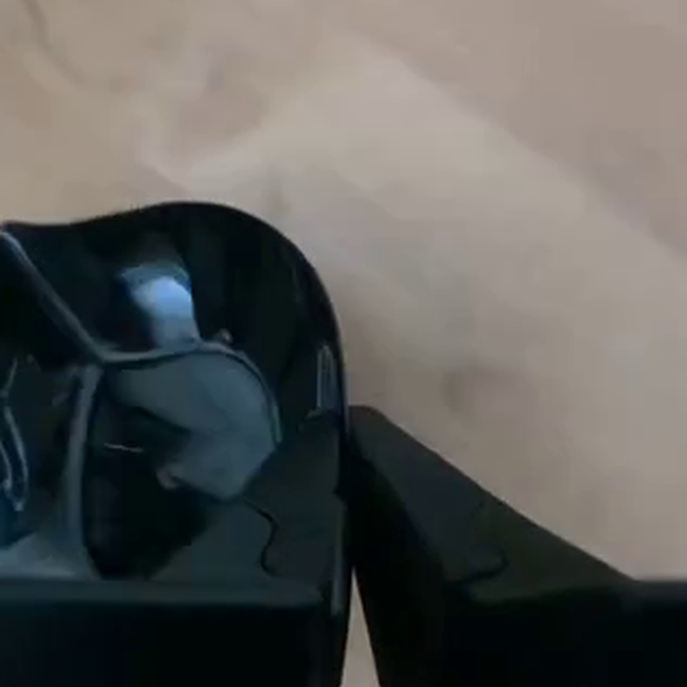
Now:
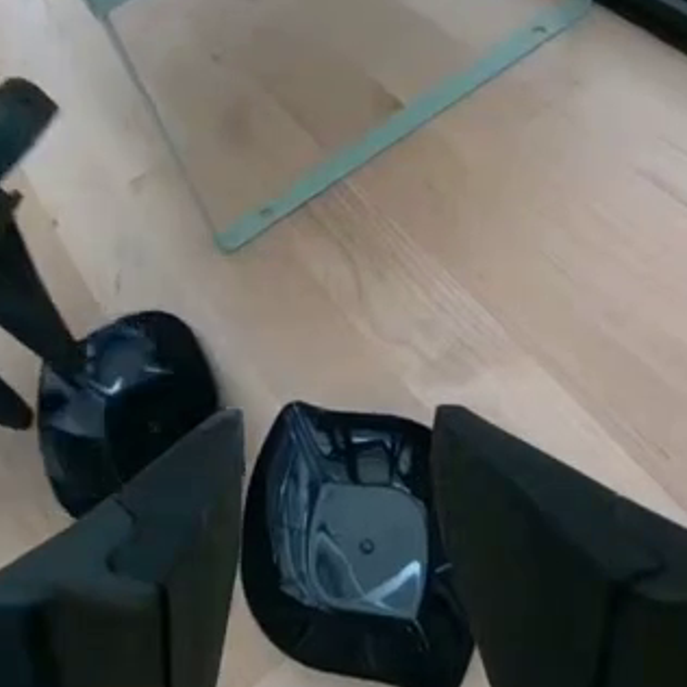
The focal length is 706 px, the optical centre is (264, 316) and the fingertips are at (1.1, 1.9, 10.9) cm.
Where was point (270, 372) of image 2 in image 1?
out of view
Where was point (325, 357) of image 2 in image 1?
out of view
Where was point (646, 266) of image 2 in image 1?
out of view
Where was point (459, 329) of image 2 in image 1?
[222, 24]
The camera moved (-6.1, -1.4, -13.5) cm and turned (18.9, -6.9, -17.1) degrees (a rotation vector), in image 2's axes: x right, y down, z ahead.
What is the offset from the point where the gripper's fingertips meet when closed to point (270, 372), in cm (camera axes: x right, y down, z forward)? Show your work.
In image 1: out of view, so can't triangulate
Depth by eye ≈ 31.0 cm
Right of the camera = (x − centre x) × depth ÷ focal length = (270 − 264) × 31.0 ÷ 706 = 0.3 cm
Down from the camera = (y − centre y) × depth ÷ focal length = (372 − 316) × 31.0 ÷ 706 = 2.5 cm
Offset = (right, down, depth) − fingertips = (0.3, 2.5, 31.0) − (1.1, 1.9, 10.9) = (-0.8, 0.6, 20.1) cm
Between the fingers? no
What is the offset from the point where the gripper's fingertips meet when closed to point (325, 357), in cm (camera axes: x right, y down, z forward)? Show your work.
In image 1: out of view, so can't triangulate
Depth by eye ≈ 30.6 cm
Right of the camera = (x − centre x) × depth ÷ focal length = (325 − 264) × 30.6 ÷ 706 = 2.6 cm
Down from the camera = (y − centre y) × depth ÷ focal length = (357 − 316) × 30.6 ÷ 706 = 1.8 cm
Offset = (right, down, depth) − fingertips = (2.6, 1.8, 30.6) − (1.1, 1.9, 10.9) = (1.5, -0.1, 19.7) cm
Between the fingers? no
